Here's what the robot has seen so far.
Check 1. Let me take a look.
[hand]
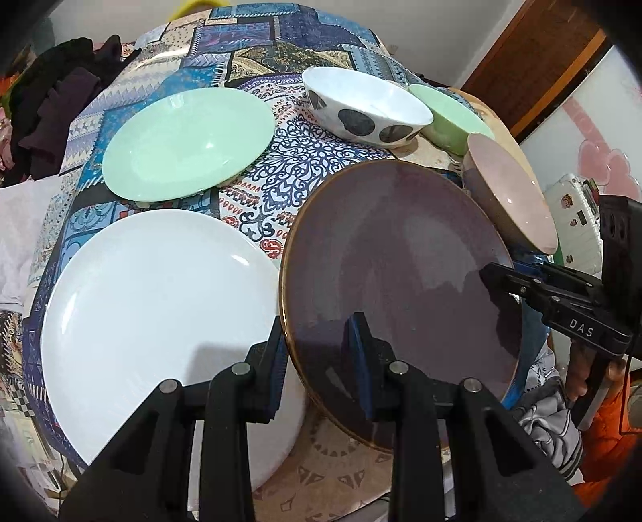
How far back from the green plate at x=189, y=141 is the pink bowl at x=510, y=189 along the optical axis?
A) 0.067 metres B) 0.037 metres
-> B)
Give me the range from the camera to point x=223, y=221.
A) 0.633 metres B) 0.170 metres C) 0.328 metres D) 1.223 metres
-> B)
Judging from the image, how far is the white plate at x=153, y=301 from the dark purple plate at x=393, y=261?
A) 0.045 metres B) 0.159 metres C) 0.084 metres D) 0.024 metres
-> B)
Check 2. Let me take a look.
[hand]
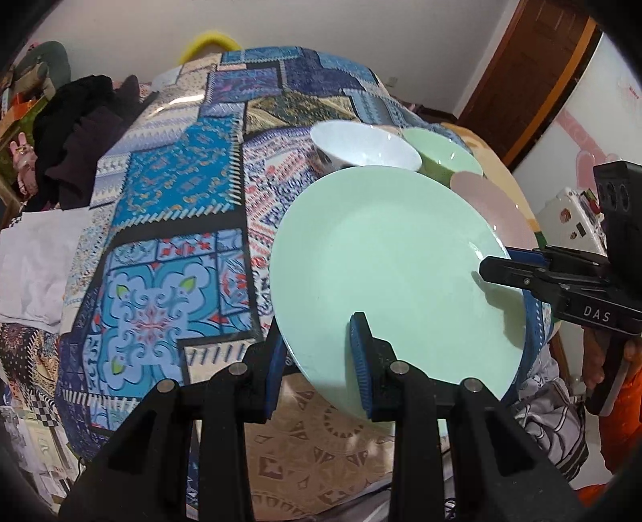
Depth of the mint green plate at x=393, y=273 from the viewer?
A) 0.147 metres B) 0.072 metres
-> A)
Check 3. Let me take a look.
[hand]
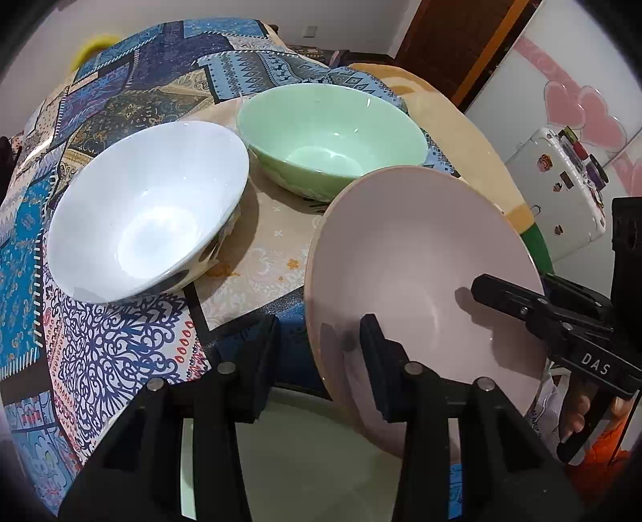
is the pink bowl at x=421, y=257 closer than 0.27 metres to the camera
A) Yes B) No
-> A)
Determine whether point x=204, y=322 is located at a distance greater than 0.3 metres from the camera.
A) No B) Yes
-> A)
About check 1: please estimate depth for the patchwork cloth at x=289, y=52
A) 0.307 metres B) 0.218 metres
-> A)
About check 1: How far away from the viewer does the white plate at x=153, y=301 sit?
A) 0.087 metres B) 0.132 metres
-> B)
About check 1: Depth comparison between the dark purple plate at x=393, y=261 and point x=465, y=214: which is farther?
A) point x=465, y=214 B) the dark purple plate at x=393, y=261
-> A)
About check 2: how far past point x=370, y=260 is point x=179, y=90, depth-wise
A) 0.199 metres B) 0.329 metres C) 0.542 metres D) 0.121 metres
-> B)
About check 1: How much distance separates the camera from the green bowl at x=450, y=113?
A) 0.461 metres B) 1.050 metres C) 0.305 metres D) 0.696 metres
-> C)
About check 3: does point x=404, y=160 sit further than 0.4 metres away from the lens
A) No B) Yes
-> A)
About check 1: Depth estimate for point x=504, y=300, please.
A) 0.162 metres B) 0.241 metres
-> A)
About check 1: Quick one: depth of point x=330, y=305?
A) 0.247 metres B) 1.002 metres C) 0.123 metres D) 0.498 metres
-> C)
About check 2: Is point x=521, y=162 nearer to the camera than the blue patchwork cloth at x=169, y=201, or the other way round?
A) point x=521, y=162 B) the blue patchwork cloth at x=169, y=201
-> B)
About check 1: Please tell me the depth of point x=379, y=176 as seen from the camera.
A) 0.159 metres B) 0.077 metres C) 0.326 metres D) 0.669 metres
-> A)
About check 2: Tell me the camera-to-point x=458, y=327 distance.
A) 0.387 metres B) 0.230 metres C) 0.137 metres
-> C)
